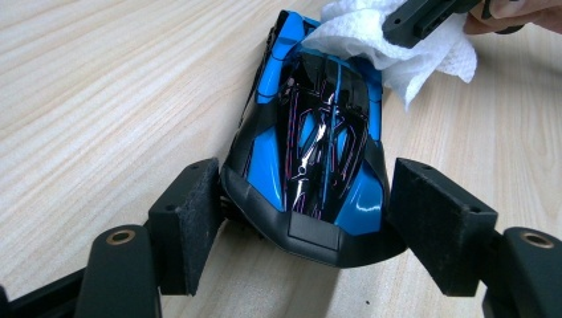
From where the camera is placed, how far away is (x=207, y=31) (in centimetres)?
17.8

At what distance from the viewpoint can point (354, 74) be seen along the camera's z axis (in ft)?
0.408

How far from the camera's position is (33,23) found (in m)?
0.149

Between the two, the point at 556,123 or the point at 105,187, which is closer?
the point at 105,187

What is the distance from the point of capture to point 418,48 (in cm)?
14.5

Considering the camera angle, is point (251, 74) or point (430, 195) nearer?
point (430, 195)

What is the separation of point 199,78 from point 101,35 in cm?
5.9

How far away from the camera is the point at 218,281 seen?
107mm

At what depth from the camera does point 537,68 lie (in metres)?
0.261

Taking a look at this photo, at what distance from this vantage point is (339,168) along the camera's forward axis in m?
0.095

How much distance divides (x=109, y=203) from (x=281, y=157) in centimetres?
7.2

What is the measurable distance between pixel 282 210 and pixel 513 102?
233 mm

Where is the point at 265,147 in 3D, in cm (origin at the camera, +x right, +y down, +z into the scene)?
(-0.5, -0.4, 9.3)

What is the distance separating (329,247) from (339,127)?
0.041 metres

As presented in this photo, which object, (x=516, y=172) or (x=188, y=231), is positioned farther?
(x=516, y=172)

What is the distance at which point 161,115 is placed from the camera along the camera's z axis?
0.138m

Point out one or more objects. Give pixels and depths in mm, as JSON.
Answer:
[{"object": "crumpled white wipe", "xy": [370, 33], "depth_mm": 134}]

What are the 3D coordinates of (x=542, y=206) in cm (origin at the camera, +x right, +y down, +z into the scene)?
(15.4, 2.8, 16.8)
